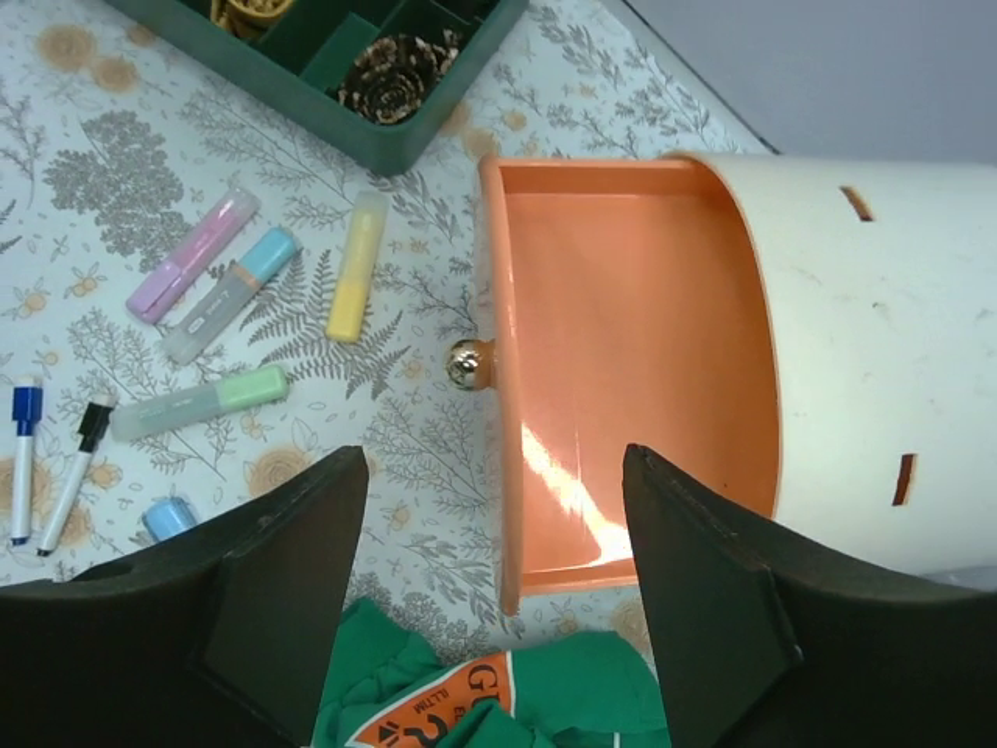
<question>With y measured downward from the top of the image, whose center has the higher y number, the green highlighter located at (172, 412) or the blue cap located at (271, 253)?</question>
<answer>the green highlighter</answer>
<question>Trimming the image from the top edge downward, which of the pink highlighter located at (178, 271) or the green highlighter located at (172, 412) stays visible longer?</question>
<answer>the green highlighter</answer>
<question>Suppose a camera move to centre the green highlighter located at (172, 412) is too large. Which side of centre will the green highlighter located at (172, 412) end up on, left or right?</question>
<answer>right</answer>
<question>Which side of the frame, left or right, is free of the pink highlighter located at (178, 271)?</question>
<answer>right</answer>
